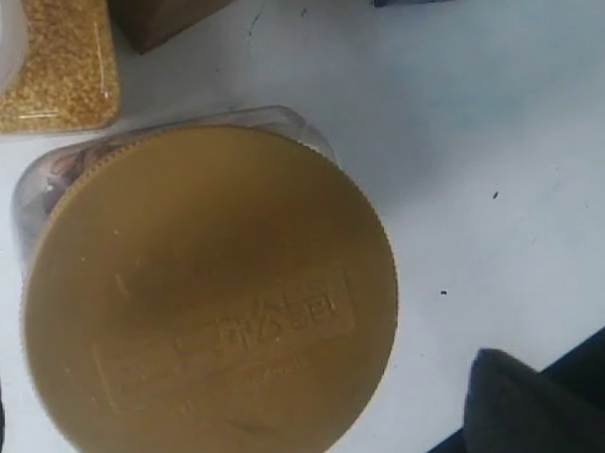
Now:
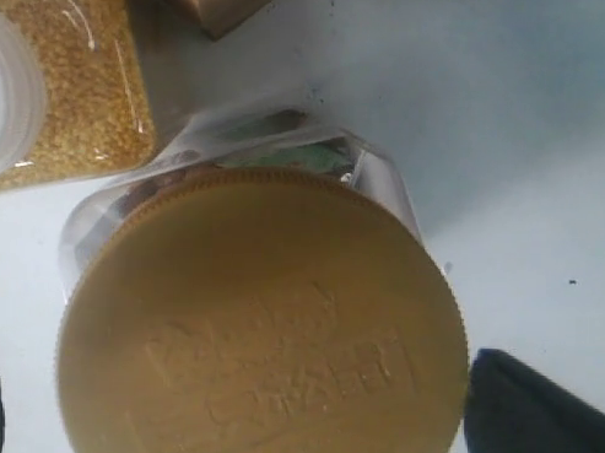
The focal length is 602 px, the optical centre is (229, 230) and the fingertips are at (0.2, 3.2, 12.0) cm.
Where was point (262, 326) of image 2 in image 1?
[226, 260]
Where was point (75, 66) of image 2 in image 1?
[51, 23]
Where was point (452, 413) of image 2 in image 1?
[385, 344]
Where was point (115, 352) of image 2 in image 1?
[86, 284]
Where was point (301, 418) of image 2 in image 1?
[256, 348]
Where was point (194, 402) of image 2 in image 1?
[160, 333]
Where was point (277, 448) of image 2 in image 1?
[234, 379]
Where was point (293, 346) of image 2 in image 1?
[254, 280]
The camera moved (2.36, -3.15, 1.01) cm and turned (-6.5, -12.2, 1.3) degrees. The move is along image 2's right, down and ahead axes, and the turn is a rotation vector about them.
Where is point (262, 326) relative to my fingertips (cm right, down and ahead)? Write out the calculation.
In image 1: (226, 260)
Lens distortion: small
Corrected for the turn = (226, 260) rotated by (6.5, 12.2, -1.3) degrees = (356, 190)
Disparity in y = 190 - 326 = -136 px
Pixels from centre = 190 - 230 = -40 px
Depth = (focal length × move down - pixels from centre × move ahead) / disparity = (602 × (-3.15) - (-40) × 1.01) / (-136) = (-1896.3 - (-40.4)) / (-136) = -1855.9 / (-136) = 13.6 cm
Right of the camera = (x - centre x) × depth / focal length = (262 - 229) × 13.6 / 602 = 0.7 cm
Down from the camera = (y - centre y) × depth / focal length = (326 - 230) × 13.6 / 602 = 2.2 cm
From the fingertips = (right, down, depth) - fingertips = (0.7, 2.2, 13.6) - (0.2, 3.2, 12.0) = (0.5, -1.0, 1.6) cm
If I closed now, would that point be between the fingertips? no
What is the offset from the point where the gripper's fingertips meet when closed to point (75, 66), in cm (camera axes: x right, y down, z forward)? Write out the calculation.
In image 1: (51, 23)
Lens distortion: small
Corrected for the turn = (51, 23) rotated by (6.5, 12.2, -1.3) degrees = (174, -44)
Disparity in y = -44 - 66 = -110 px
Pixels from centre = -44 - 230 = -274 px
Depth = (focal length × move down - pixels from centre × move ahead) / disparity = (602 × (-3.15) - (-274) × 1.01) / (-110) = (-1896.3 - (-276.74)) / (-110) = -1619.56 / (-110) = 14.7 cm
Right of the camera = (x - centre x) × depth / focal length = (75 - 229) × 14.7 / 602 = -3.8 cm
Down from the camera = (y - centre y) × depth / focal length = (66 - 230) × 14.7 / 602 = -4.0 cm
From the fingertips = (right, down, depth) - fingertips = (-3.8, -4.0, 14.7) - (0.2, 3.2, 12.0) = (-4.0, -7.2, 2.7) cm
If I closed now, would that point be between the fingertips? no
